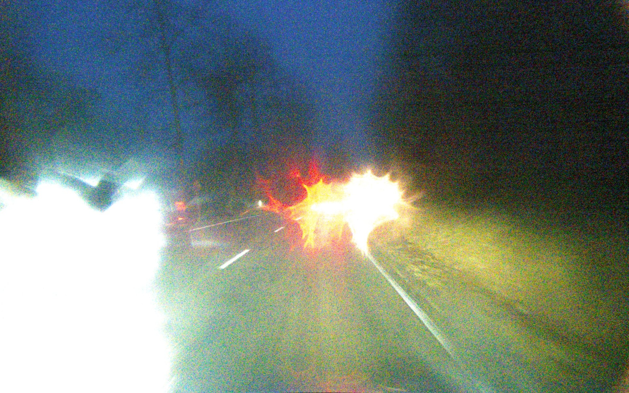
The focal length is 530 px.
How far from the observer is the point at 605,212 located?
11.0m

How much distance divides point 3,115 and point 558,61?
1737cm

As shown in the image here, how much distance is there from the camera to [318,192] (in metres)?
28.2

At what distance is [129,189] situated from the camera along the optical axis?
11.6m

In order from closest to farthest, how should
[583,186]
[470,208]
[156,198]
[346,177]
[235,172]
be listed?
[156,198], [583,186], [470,208], [346,177], [235,172]

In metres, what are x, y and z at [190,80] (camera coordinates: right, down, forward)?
(-8.65, -7.20, 35.39)

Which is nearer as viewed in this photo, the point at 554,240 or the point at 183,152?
the point at 554,240

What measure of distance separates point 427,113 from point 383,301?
68.1ft

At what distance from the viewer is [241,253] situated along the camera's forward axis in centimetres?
1379

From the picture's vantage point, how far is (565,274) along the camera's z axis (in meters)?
7.38

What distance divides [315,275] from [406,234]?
8896mm

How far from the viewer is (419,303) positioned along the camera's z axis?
776cm

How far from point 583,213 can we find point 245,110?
1971 inches

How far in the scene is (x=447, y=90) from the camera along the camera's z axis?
25.0 metres

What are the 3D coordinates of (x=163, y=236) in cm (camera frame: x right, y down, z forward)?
(-310, 82, 1051)

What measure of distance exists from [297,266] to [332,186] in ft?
55.4

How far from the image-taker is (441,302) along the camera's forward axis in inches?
303

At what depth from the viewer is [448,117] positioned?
27502 millimetres

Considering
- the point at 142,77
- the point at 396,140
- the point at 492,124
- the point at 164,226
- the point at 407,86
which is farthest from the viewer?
the point at 396,140

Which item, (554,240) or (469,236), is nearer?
(554,240)

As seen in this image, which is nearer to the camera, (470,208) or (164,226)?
(164,226)

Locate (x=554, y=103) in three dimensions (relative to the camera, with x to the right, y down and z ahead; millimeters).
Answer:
(6791, -2486, 15308)

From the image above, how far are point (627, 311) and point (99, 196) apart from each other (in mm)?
8446
